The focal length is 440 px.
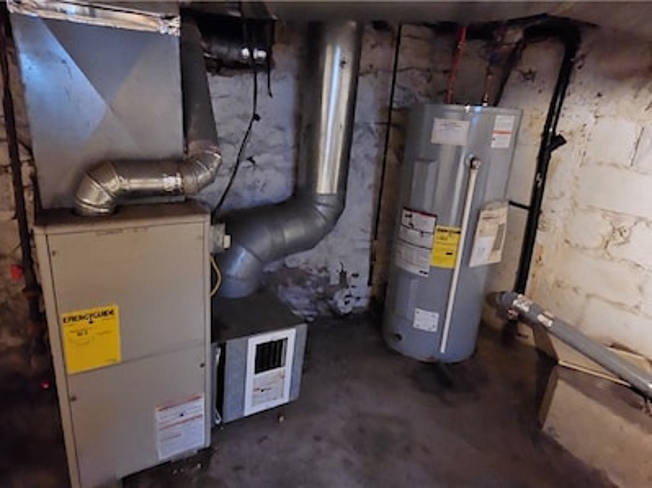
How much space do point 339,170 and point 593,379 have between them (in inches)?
50.2

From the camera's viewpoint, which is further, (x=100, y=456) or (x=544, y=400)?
(x=544, y=400)

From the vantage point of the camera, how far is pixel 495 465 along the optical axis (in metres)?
1.54

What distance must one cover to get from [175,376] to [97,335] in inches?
10.8

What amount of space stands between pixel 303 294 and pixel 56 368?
1309 mm

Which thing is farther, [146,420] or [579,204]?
[579,204]

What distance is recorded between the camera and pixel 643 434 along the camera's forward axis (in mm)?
1469

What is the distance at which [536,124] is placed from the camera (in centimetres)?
207

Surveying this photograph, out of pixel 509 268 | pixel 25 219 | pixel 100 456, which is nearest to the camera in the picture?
pixel 100 456

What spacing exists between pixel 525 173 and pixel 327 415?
4.69 feet

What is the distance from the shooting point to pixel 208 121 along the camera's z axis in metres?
1.41

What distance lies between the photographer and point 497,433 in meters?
1.69

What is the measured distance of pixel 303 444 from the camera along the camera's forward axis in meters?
1.55

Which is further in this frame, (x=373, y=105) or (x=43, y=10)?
(x=373, y=105)

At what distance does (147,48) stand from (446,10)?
807mm

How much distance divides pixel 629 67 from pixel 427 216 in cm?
94

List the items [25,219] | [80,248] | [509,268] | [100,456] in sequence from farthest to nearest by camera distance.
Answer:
[509,268] → [25,219] → [100,456] → [80,248]

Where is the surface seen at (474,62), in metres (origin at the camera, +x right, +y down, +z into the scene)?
(0.73, -0.90, 2.23)

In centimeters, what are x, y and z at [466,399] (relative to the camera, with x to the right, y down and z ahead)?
(58, 64, 186)

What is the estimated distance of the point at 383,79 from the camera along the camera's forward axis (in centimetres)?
213

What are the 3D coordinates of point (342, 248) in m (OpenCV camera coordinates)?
(0.08, 0.03, 2.31)

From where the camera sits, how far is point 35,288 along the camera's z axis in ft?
5.15

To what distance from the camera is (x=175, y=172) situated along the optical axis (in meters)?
1.23
